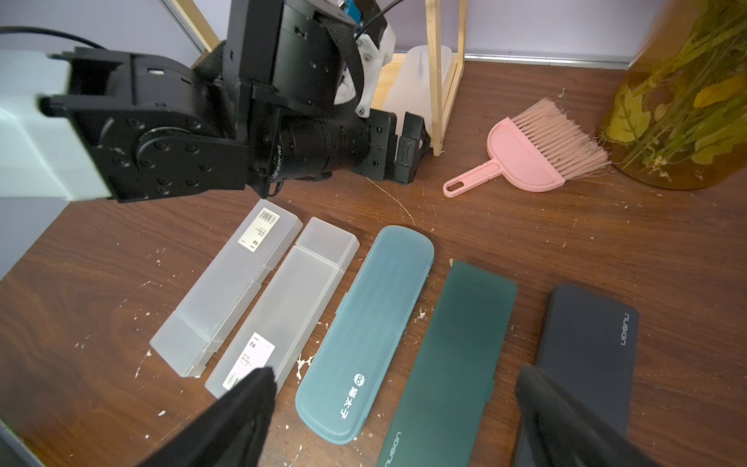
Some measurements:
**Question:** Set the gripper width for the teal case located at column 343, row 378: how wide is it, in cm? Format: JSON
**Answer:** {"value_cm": 7.7}

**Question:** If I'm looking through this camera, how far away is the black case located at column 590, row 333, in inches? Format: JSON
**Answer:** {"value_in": 9.5}

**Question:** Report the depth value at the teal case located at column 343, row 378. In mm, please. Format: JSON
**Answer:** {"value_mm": 270}

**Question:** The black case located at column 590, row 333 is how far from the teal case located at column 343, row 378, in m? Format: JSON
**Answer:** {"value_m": 0.238}

